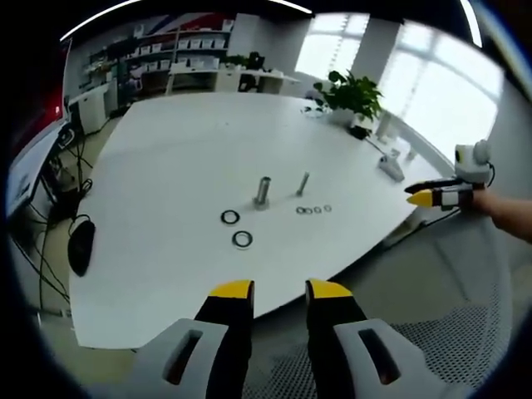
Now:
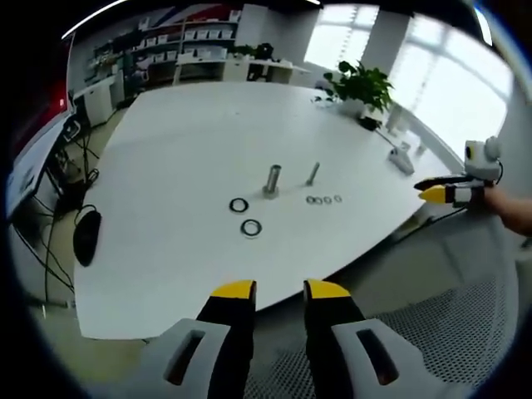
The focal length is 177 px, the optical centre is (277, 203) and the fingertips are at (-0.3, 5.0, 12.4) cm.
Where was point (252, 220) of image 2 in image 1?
[243, 232]
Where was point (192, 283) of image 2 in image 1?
[185, 292]
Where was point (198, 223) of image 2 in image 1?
[190, 234]
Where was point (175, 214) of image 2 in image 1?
[168, 225]
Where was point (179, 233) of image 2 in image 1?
[171, 243]
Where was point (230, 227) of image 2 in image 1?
[221, 238]
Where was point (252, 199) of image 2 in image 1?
[243, 210]
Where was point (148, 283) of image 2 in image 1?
[141, 292]
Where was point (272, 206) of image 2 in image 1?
[262, 217]
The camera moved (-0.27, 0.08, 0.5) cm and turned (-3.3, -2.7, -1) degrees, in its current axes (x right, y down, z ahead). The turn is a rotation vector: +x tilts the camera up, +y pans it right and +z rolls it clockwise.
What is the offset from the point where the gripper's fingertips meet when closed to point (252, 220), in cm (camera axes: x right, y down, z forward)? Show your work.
In image 1: (243, 232)
Lens distortion: small
Corrected for the turn = (243, 232) rotated by (3.3, 2.7, 1) degrees = (251, 221)
Parallax in x = 251 - 252 = -1 px, too small to triangulate
Estimated depth ~ 29.8 cm
Right of the camera ~ -4.3 cm
Down from the camera ~ 3.0 cm
From the fingertips = (right, down, depth) - fingertips = (-4.3, 3.0, 29.8) - (-0.3, 5.0, 12.4) = (-4.0, -2.0, 17.4) cm
Between the fingers? no
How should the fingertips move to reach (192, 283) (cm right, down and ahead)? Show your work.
In image 1: (185, 292)
Lens distortion: too large to triangulate
Estimated depth ~ 20.8 cm
Right of the camera ~ -11.9 cm
Down from the camera ~ 11.3 cm
From the fingertips = (right, down, depth) - fingertips = (-11.9, 11.3, 20.8) - (-0.3, 5.0, 12.4) = (-11.6, 6.3, 8.4) cm
Between the fingers? no
